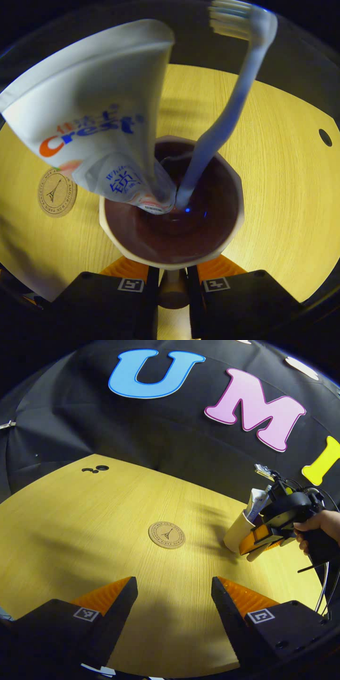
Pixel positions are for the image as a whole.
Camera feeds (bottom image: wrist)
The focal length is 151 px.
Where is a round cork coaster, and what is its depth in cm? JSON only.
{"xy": [167, 534], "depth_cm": 34.3}
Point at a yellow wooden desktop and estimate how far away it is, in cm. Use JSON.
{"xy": [73, 528], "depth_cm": 25.7}
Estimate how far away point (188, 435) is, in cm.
47.7
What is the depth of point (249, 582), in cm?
29.4
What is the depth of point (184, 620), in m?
0.19
